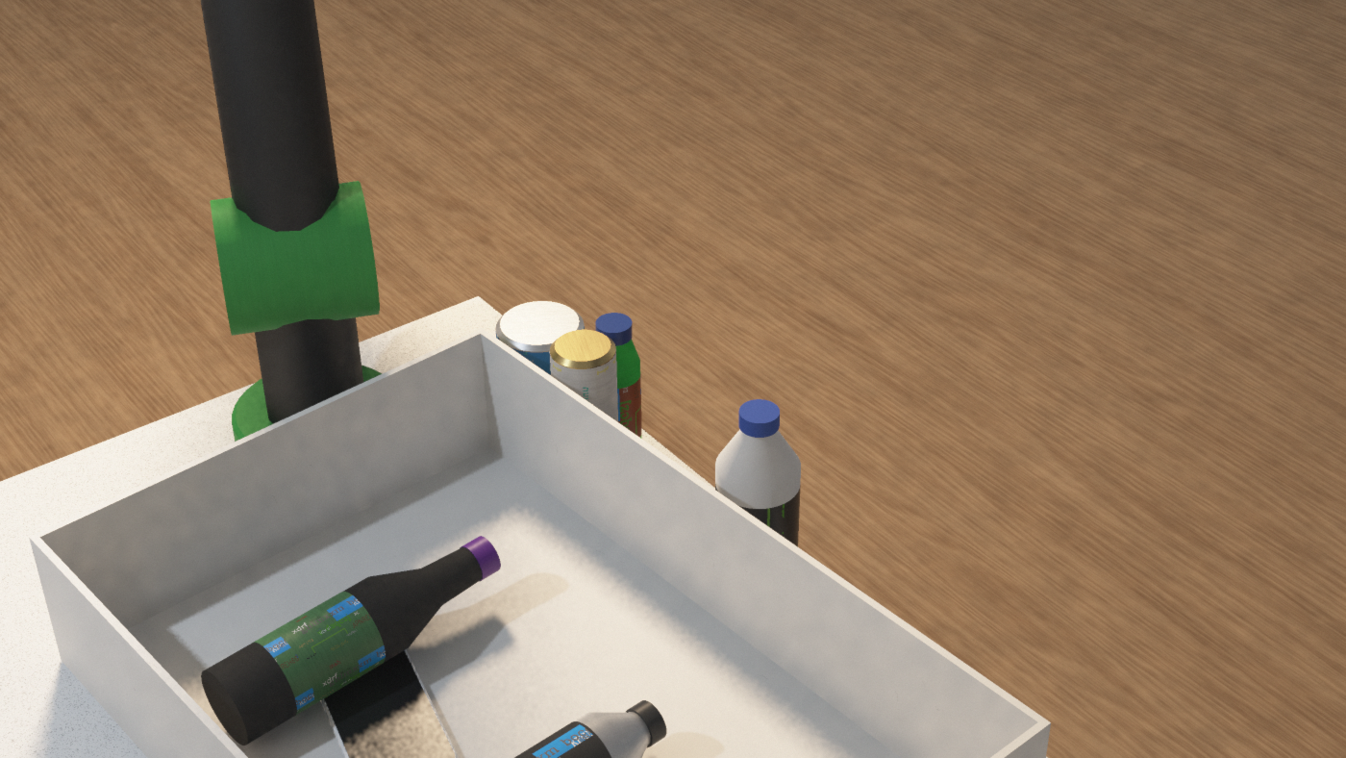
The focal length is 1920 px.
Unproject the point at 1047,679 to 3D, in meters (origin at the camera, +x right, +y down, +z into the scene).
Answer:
(0.520, 0.417, 2.670)

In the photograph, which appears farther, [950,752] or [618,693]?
[618,693]

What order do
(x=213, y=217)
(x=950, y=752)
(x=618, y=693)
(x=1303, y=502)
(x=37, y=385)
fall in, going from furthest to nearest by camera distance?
(x=37, y=385), (x=1303, y=502), (x=213, y=217), (x=618, y=693), (x=950, y=752)

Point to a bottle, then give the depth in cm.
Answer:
(336,642), 136.0 cm

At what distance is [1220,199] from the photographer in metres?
3.747

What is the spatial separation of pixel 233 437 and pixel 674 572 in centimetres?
43.1

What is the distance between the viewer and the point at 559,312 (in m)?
1.617

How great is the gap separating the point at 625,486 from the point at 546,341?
16.1cm

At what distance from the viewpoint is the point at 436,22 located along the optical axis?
4437 millimetres

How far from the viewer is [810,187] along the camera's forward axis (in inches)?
149.57

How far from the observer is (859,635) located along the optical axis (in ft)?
4.344

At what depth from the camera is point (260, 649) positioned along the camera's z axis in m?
1.346

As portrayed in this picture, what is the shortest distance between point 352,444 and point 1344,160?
2882mm

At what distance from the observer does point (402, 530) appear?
1551mm

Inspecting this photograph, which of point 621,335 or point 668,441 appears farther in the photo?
point 668,441

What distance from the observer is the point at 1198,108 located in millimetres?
4060

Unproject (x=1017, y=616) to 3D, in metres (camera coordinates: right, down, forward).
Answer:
(0.498, 0.342, 2.776)

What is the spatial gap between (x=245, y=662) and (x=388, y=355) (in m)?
0.479
